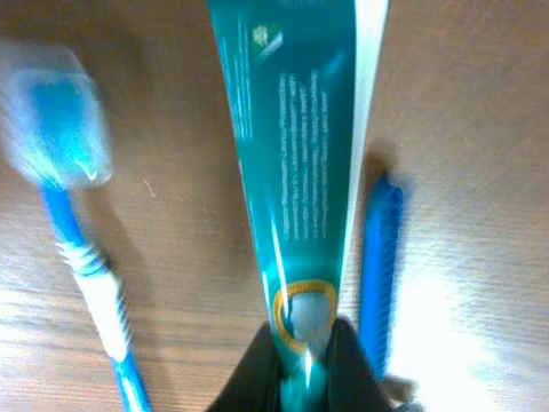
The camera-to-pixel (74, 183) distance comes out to 13.5 cm.
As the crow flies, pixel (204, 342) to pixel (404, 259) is 8.9 cm.
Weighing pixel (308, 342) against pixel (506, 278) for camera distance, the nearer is pixel (308, 342).
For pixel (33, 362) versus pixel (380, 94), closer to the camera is pixel (380, 94).
